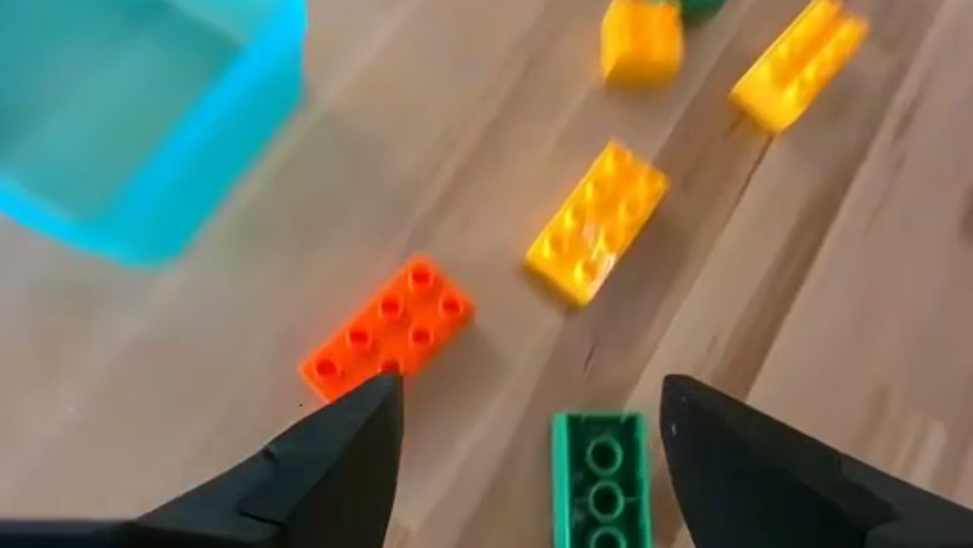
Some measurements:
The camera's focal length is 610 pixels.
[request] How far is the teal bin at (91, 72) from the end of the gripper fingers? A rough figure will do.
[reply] 26 centimeters
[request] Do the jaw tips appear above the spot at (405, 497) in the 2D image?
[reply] yes
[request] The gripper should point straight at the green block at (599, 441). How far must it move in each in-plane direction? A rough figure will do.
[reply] right: 3 centimeters; down: 7 centimeters
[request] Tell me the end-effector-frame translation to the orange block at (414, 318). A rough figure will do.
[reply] left: 4 centimeters; down: 3 centimeters; forward: 12 centimeters
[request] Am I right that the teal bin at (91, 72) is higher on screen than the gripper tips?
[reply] yes
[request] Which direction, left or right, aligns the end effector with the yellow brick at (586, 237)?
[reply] right
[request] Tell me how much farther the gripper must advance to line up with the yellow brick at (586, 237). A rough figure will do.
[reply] 15 centimeters
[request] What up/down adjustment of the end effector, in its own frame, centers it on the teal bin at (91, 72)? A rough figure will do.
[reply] up: 6 centimeters
